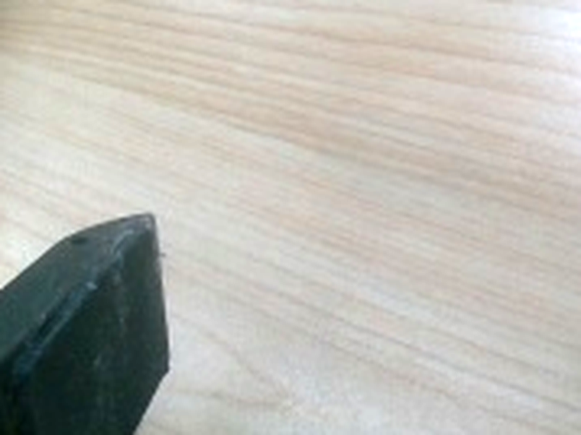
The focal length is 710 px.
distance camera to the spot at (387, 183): 0.135m
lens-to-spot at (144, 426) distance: 0.112m
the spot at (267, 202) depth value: 0.135m
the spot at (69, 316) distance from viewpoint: 0.073m
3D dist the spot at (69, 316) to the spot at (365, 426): 0.053m
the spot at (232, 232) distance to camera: 0.132m
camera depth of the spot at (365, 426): 0.108m
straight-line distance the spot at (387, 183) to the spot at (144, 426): 0.060m
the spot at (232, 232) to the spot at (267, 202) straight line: 0.009m
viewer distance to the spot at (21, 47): 0.166m
